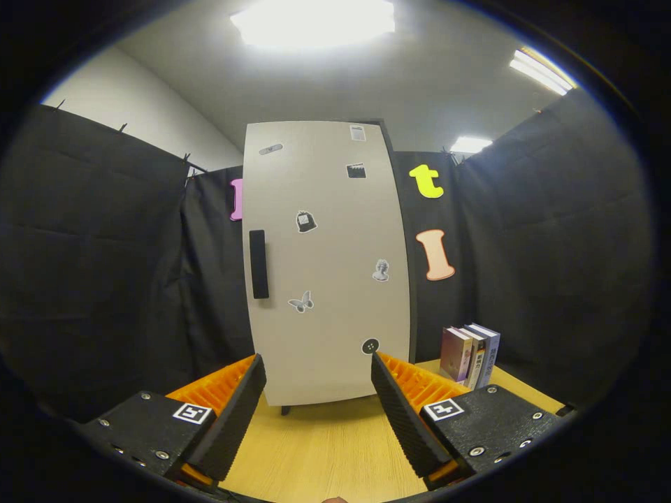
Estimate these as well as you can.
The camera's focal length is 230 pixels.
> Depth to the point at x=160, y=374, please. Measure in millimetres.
Roughly 691 millimetres from the viewpoint.
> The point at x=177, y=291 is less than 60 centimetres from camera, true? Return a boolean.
false
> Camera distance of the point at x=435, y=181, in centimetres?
128.8 centimetres.
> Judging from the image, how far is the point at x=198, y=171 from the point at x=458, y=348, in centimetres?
Estimated: 201.4 centimetres.
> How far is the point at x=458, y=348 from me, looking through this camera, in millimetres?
Approximately 555 millimetres.
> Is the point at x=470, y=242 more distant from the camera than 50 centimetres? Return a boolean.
true
